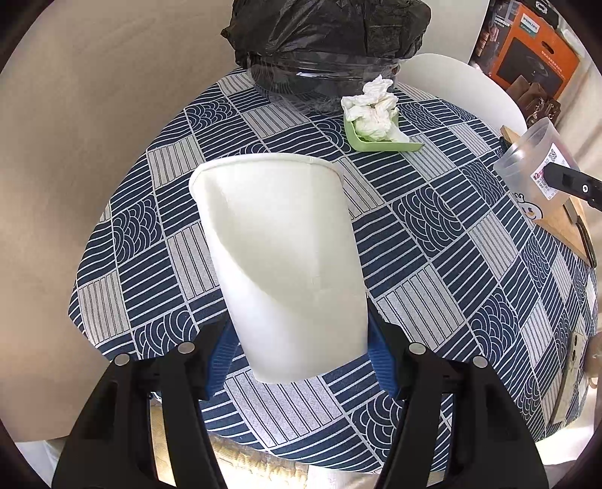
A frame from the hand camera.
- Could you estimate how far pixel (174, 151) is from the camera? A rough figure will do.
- 10 in.
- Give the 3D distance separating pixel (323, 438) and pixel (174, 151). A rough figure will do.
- 14 in.
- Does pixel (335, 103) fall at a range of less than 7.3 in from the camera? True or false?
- False.
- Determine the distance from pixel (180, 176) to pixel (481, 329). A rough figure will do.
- 15 in.
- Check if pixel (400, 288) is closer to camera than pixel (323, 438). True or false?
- False.
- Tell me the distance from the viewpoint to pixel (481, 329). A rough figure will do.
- 7 in.
